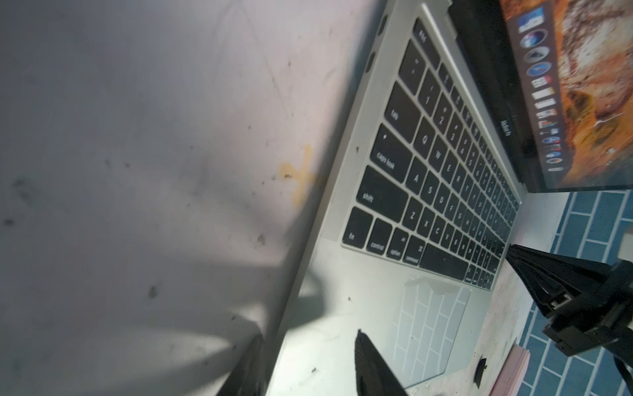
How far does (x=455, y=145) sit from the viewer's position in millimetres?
146

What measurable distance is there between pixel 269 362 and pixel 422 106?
0.451 feet

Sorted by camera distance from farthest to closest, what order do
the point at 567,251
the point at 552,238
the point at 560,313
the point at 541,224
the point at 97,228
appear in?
the point at 567,251 → the point at 552,238 → the point at 541,224 → the point at 560,313 → the point at 97,228

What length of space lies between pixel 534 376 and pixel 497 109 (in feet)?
2.79

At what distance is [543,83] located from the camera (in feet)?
0.45

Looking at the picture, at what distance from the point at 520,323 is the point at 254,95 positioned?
733mm

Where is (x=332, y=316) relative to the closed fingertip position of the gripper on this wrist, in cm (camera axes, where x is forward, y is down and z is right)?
(1.4, -0.2, 1.1)

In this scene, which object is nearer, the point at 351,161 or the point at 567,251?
the point at 351,161

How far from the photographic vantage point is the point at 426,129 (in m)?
0.12

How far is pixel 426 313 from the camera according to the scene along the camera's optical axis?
6.86 inches

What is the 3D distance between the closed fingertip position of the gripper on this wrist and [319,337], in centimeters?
1.4

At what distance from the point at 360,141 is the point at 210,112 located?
0.06m

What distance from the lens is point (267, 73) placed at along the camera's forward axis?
74 millimetres

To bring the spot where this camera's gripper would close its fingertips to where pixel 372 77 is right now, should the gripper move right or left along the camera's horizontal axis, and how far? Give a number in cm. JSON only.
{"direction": "right", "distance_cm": 2.7}

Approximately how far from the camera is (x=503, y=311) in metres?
0.38

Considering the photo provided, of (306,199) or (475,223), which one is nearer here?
(306,199)

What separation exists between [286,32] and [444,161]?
120 millimetres

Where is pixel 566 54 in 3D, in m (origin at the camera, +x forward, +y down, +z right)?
(0.120, -0.079, 0.139)

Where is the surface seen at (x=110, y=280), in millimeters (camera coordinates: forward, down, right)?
(61, 17, -55)

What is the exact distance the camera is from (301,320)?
97mm

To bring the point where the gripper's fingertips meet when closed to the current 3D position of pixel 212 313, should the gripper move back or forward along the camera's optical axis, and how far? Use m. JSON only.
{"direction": "back", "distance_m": 0.018}

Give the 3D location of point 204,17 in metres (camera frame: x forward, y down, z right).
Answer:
(0.061, -0.050, -0.029)

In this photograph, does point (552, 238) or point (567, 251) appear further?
point (567, 251)

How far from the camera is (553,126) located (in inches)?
6.34

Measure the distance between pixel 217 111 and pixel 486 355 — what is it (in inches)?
20.08

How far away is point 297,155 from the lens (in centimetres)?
8.6

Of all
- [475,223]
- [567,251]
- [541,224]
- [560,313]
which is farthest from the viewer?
[567,251]
